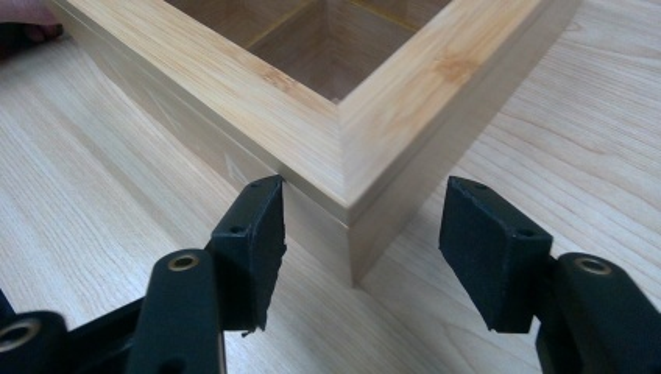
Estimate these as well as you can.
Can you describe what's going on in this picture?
A wooden box with divided compartments sits on a pale wood-grain surface, with one corner pointing toward the camera. Two black gripper fingers reach in from the bottom of the view, one on either side of that corner.
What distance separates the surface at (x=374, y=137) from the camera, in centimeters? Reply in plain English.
Judging by eye, the surface at (x=374, y=137) is 8.9cm from the camera.
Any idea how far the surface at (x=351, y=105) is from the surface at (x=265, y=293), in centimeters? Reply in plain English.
The estimated distance from the surface at (x=265, y=293) to the surface at (x=351, y=105) is 5.4cm.
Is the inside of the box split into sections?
Yes, it has dividers.
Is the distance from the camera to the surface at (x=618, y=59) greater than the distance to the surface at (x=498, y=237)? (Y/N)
Y
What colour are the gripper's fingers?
Black.
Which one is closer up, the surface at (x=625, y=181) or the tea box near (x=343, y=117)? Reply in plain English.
Of the tea box near (x=343, y=117) and the surface at (x=625, y=181), the one nearer the lens is the tea box near (x=343, y=117).
